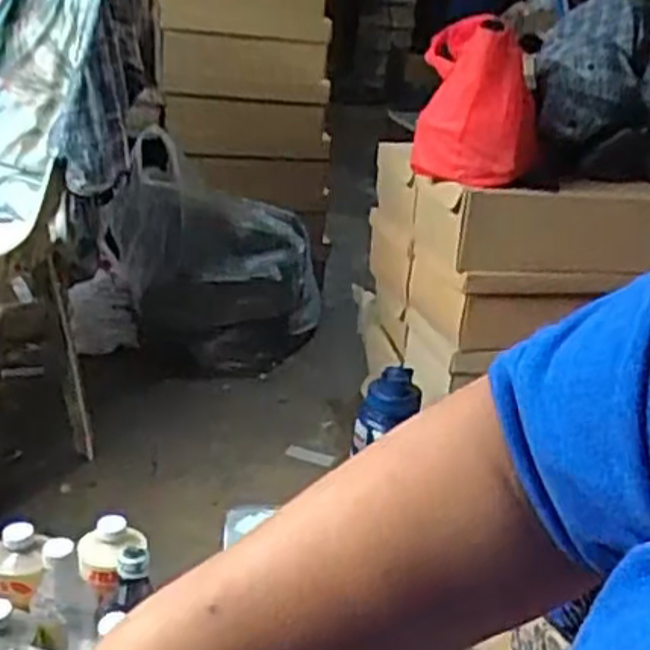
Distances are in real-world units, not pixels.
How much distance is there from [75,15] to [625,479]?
3.319 feet

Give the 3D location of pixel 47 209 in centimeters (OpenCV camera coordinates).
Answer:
(-34.7, -14.4, 114.5)

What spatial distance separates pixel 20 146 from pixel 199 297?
508 millimetres

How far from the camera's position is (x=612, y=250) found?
44.27 inches

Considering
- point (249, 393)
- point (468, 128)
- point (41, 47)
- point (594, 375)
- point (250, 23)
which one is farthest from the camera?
point (250, 23)

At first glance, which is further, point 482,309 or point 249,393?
point 249,393

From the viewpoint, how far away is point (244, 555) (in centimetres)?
32.0

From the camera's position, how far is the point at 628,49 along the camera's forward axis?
3.616 ft

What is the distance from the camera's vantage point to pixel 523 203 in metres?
1.062

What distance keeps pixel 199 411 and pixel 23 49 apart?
63.1cm

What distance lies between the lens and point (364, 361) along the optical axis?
1.565 m

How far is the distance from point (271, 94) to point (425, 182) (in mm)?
841

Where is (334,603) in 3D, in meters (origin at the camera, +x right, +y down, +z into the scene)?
(0.003, 0.099, 0.309)

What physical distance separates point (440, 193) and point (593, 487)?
0.836m

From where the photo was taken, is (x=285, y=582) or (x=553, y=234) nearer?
(x=285, y=582)

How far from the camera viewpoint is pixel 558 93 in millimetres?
1075

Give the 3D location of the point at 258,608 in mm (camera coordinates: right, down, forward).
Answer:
(-23, 99, 306)

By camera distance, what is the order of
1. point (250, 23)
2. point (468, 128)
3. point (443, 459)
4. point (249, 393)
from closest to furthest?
point (443, 459) → point (468, 128) → point (249, 393) → point (250, 23)

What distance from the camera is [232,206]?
1.696m

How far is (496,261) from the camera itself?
1.085m

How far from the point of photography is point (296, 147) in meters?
1.935

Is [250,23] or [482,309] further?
[250,23]

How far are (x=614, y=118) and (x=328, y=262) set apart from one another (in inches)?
42.02
